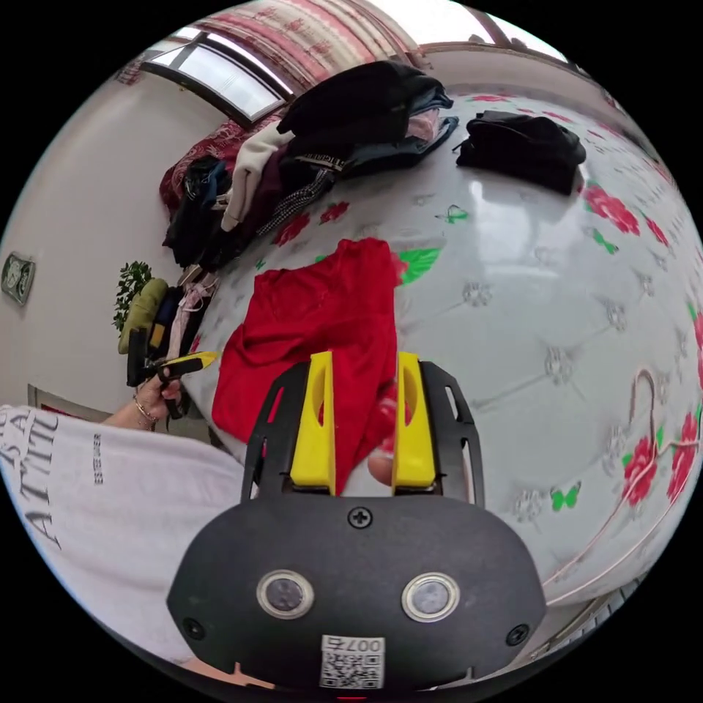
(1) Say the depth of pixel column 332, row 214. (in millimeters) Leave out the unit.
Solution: 396
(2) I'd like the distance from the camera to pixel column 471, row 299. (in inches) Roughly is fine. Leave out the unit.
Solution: 8
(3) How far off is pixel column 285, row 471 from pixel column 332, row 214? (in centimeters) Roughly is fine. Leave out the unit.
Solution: 50
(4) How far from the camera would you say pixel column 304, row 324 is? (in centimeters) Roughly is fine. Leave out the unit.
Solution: 30
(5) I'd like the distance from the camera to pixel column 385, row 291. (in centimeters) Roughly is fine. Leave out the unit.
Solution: 25
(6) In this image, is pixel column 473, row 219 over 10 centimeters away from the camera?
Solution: Yes
